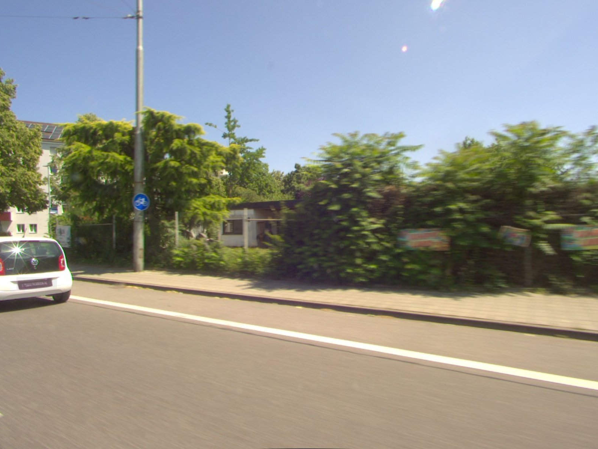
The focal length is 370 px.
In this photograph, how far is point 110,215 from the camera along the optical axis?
53.1 ft

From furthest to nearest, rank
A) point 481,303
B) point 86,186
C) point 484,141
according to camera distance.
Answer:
point 86,186, point 484,141, point 481,303

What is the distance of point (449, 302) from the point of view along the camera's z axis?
25.0ft

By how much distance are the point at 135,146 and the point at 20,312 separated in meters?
9.61

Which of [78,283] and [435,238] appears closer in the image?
[78,283]

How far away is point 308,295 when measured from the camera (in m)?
8.68

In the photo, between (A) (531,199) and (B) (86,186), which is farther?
(B) (86,186)

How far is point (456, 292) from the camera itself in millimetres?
8627

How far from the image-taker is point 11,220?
51.2 meters

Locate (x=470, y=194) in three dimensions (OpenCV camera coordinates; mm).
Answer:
(4218, -701, 8984)

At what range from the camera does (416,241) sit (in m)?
9.26

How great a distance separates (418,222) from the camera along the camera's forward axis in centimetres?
940

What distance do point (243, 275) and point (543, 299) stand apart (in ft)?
26.2

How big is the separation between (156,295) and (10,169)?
3002 centimetres

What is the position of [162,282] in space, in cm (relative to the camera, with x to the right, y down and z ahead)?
(-416, 169, 1118)

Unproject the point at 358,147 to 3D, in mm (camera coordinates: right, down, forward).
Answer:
(1580, -1924, 9656)

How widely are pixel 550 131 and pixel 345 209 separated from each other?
4.86m

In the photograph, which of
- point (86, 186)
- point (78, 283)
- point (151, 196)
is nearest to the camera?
point (78, 283)

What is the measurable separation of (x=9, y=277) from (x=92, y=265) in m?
9.15

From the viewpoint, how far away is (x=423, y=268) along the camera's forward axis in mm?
8902

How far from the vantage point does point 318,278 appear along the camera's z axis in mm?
9996

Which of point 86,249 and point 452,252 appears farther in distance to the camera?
point 86,249

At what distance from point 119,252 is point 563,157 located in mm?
15863
